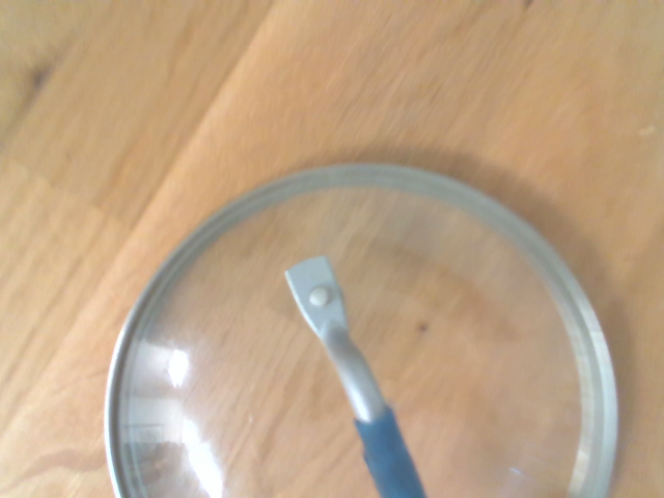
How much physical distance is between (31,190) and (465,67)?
0.15m

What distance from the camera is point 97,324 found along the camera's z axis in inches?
7.98

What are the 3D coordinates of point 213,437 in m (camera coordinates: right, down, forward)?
(-0.038, 0.062, 0.202)

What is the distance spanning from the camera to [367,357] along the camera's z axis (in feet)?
0.67

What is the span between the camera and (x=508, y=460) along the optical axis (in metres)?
0.21

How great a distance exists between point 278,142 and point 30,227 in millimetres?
85

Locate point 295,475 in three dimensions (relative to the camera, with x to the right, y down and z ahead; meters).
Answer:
(-0.012, 0.075, 0.203)

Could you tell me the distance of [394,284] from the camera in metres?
0.21

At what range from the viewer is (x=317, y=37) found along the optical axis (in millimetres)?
214

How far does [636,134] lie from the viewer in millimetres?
216

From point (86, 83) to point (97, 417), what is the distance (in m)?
0.11

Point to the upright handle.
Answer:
(348,367)

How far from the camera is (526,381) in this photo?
8.15 inches

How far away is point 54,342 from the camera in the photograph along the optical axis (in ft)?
0.66

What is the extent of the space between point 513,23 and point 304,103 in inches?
3.02
